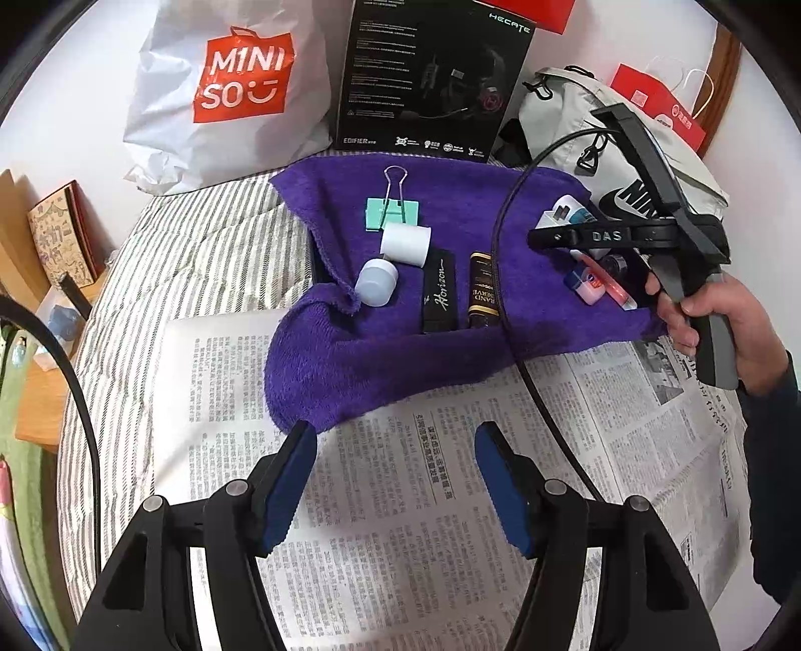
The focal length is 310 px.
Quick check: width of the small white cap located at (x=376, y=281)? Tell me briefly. About 0.9 in.
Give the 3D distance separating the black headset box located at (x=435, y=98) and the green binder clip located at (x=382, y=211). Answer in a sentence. I'd say 8.0 in.
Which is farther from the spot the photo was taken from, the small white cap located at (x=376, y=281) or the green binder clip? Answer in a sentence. The green binder clip is the farther one.
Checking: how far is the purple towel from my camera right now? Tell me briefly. Estimated at 5.2 in.
